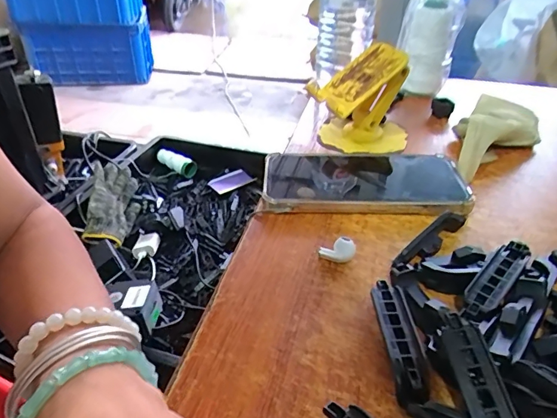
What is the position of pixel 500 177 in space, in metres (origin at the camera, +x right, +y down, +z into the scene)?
(0.207, -0.029, 0.414)

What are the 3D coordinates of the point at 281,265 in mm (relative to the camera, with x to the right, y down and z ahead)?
(2, 39, 309)

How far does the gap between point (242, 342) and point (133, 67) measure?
88.52 inches

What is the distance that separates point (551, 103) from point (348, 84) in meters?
0.391

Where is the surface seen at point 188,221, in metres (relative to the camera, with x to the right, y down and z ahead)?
(-0.186, 0.025, 0.919)

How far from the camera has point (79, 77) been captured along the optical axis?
2.219m

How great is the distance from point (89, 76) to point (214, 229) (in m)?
1.721

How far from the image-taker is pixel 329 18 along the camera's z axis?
20.72 inches

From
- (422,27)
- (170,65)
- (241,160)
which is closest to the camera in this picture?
(422,27)

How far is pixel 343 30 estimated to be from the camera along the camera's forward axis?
527mm

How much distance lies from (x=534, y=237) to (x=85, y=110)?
75.39 inches

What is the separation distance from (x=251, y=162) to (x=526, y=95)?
581 mm

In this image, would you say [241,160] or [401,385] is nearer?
[401,385]

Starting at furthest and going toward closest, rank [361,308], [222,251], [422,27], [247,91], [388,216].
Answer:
[247,91], [222,251], [422,27], [388,216], [361,308]

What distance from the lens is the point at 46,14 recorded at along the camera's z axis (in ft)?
7.067

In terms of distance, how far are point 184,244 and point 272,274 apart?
564mm

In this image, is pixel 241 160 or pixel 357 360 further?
pixel 241 160

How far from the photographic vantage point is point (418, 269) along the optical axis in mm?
290

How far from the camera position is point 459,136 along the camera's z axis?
47.1 centimetres

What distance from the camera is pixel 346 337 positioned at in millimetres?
259

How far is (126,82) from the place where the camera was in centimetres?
225.4

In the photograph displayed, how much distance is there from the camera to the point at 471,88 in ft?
2.125

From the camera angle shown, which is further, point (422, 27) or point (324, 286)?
point (422, 27)
